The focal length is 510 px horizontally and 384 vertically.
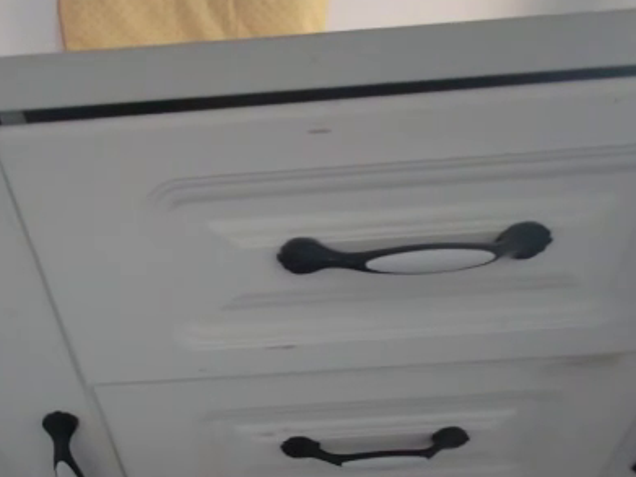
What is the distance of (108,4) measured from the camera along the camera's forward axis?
1.953 m

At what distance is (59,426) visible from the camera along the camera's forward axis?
302 mm

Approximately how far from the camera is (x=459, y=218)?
287 millimetres

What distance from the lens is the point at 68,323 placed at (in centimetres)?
27.7

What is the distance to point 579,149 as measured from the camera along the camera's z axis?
286 millimetres

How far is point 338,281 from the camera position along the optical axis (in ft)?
0.922

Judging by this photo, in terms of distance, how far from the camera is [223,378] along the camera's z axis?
1.016 feet

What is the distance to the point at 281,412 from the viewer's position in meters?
0.334

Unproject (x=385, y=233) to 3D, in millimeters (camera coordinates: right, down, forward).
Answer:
(32, 0, 280)

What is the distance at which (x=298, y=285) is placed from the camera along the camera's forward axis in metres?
0.279

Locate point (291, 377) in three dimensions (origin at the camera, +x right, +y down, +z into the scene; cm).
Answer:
(-1.6, 12.0, 31.7)
